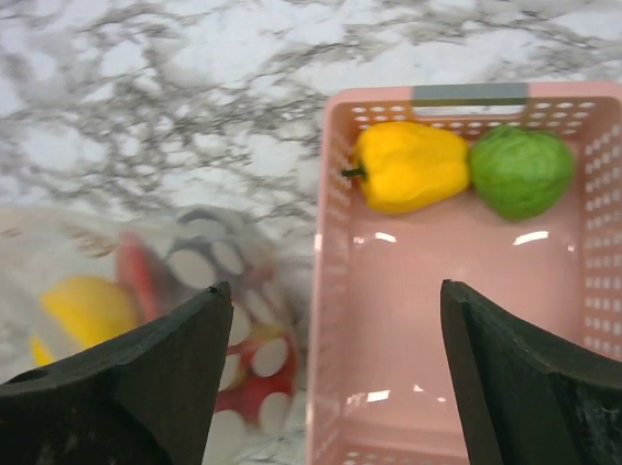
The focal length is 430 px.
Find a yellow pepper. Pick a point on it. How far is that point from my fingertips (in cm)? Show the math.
Where the fingertips would meet: pixel (338, 293), depth ≈ 14.9 cm
Yellow pepper: pixel (412, 165), depth ≈ 32.2 cm
Forward = object depth − fingertip depth = 32.2 − 14.9 = 17.3 cm
Right of the fingertips ≈ 4.8 cm
Down from the fingertips ≈ -7.3 cm
Straight-line distance = √(forward² + right² + down²) = √(17.3² + 4.8² + (-7.3)²) = 19.4 cm
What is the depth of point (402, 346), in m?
0.37
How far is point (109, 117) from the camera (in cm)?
45.3
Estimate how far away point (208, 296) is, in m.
0.13
